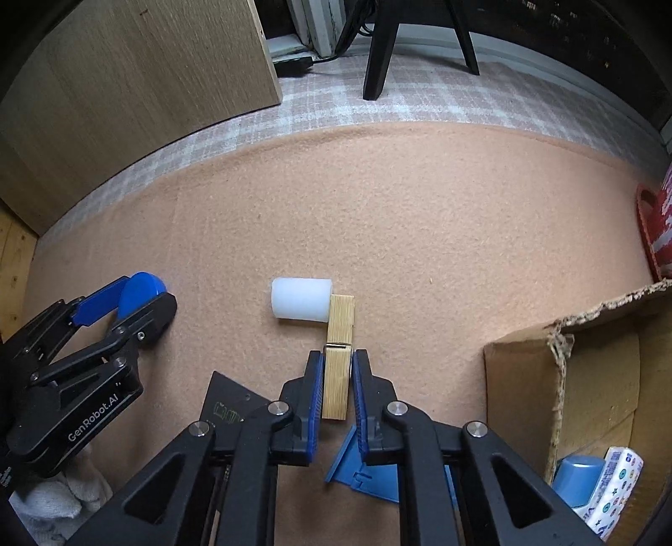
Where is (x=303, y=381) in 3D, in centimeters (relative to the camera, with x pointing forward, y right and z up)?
(9.5, -1.3, -3.5)

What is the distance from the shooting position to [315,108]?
17.3cm

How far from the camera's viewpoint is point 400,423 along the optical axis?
0.070m

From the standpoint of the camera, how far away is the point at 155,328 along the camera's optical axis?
12.3cm

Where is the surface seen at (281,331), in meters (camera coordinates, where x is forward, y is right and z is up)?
(0.132, -0.029, -0.021)

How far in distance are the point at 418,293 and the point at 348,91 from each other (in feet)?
0.603

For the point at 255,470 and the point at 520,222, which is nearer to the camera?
the point at 255,470

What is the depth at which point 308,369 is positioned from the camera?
102 mm

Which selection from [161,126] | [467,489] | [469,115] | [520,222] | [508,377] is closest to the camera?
[467,489]

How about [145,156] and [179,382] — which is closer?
[179,382]

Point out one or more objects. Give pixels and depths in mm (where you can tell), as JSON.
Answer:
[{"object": "white plastic cylinder", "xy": [300, 299], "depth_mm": 122}, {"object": "open cardboard box", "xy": [524, 378], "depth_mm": 80}, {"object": "patterned packet", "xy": [613, 487]}, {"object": "wooden clothespin", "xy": [338, 365], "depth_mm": 112}, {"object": "blue cup", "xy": [578, 479]}, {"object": "peach felt mat", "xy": [420, 218], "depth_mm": 137}]

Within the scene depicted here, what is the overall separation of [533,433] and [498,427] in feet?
0.131

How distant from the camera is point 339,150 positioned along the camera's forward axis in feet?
0.510

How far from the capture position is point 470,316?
0.121 metres

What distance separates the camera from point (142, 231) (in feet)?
0.544

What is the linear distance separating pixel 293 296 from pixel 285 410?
5.8cm

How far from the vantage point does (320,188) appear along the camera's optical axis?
150 millimetres

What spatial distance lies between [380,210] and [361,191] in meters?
0.017
